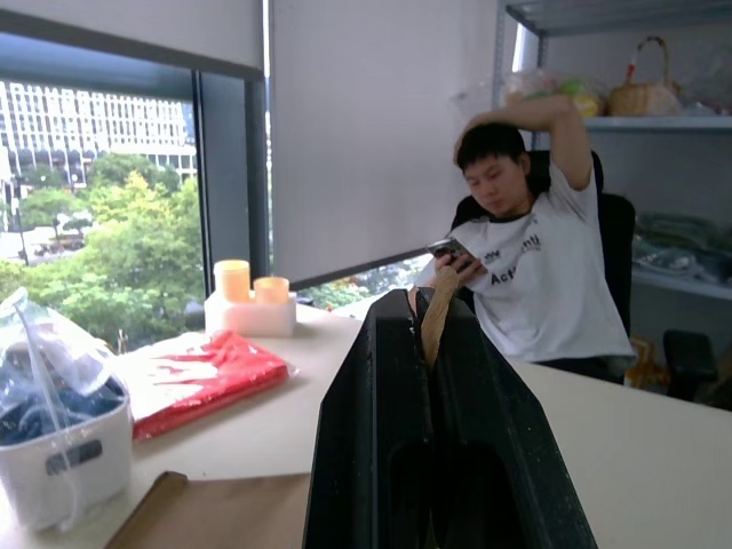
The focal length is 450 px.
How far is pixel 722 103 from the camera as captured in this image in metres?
1.21

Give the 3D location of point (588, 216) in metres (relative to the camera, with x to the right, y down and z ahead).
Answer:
(0.472, -0.122, 0.941)

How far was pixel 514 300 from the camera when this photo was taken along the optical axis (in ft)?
3.17

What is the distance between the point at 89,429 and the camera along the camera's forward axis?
0.36 meters

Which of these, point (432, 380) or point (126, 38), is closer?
point (432, 380)

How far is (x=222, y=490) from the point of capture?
1.318 ft

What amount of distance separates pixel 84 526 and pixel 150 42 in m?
0.78

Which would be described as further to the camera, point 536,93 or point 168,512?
point 536,93

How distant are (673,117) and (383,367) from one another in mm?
1335

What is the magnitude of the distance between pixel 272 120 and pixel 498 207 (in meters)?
0.55

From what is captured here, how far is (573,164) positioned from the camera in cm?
90.5

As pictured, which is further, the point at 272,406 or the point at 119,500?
the point at 272,406

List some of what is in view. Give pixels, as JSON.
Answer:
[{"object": "handle cord", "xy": [435, 312]}]

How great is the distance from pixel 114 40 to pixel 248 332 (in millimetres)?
542

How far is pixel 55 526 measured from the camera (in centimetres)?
35.8

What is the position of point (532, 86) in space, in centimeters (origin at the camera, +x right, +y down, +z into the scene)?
(46.4, -52.1, 123.4)

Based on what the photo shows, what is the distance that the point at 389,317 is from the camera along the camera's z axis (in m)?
0.08

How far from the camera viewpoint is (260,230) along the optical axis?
3.594 feet
